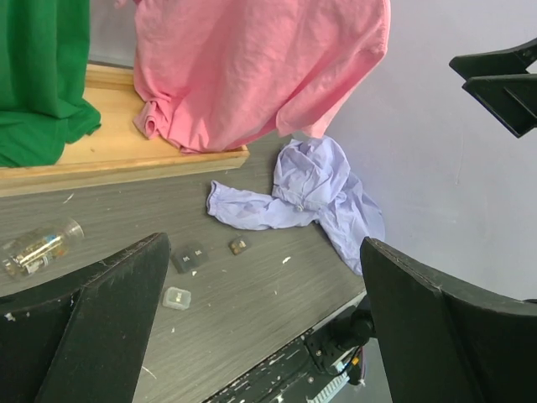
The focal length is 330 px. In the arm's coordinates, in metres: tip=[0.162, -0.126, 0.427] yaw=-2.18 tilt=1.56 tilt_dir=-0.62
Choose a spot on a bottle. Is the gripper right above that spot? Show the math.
Bottle: pixel (30, 252)
Spot straight below the gripper: (77, 381)
Error right in the image ≈ -0.109 m
Error up in the image ≈ 0.129 m
Image right, in the arm's axes = (cos(yaw), sin(yaw)) = (cos(-2.18), sin(-2.18)) = (-0.572, -0.820)
Image up, in the arm's axes = (-sin(yaw), cos(yaw)) = (0.820, -0.572)
Move = error right * image right + error up * image up = -0.109 * (-0.572, -0.820) + 0.129 * (0.820, -0.572) = (0.168, 0.016) m
New position = tip + move = (0.162, -0.126) + (0.168, 0.016) = (0.330, -0.110) m
Distance to move = sqrt(0.168^2 + 0.016^2) = 0.169 m
Lined up (within 0.02 m)? 0.169 >= 0.02, so no
